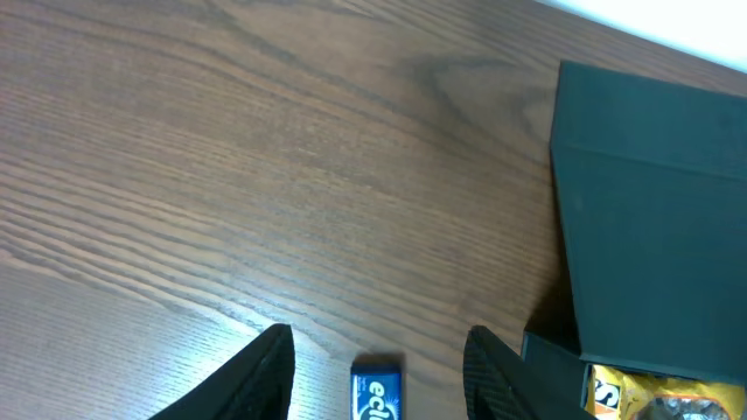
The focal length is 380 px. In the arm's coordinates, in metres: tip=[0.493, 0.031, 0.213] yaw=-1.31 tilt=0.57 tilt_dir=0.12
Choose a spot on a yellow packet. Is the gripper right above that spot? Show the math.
Yellow packet: pixel (628, 397)
Going straight down, the gripper lands at: (351, 278)
Error right in the picture ≈ 0.192 m
Error up in the picture ≈ -0.078 m
Picture right, in the arm's axes = (cos(yaw), sin(yaw)) = (cos(-1.31), sin(-1.31)) = (0.258, -0.966)
Picture up, in the arm's axes = (-sin(yaw), cos(yaw)) = (0.966, 0.258)
Move = error right × picture right + error up × picture up = 0.192 × (0.258, -0.966) + (-0.078) × (0.966, 0.258) = (-0.026, -0.206) m
Target = tip + move = (0.493, 0.031) + (-0.026, -0.206) = (0.467, -0.175) m
Length of the move = √((-0.026)² + (-0.206)²) = 0.208 m
Lined up (within 0.02 m)? 0.208 ≥ 0.02, so no
